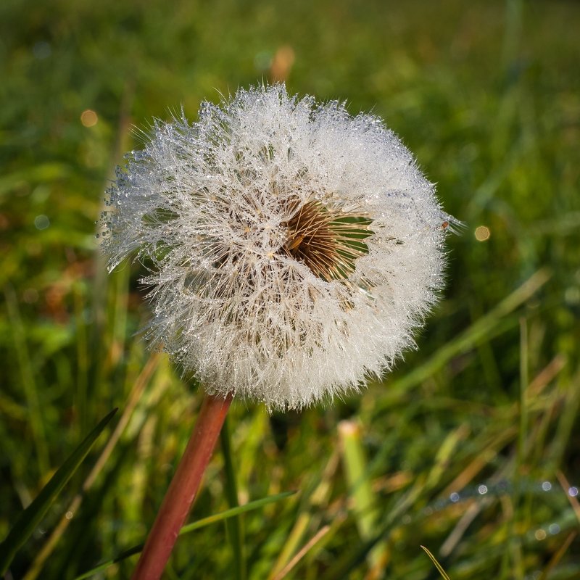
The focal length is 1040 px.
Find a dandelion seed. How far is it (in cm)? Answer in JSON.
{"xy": [278, 244], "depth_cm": 13.4}
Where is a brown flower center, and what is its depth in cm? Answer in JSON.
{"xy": [325, 239], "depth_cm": 14.0}
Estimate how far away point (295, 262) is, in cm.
13.3
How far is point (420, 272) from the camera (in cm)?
13.7
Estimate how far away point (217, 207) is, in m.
0.14
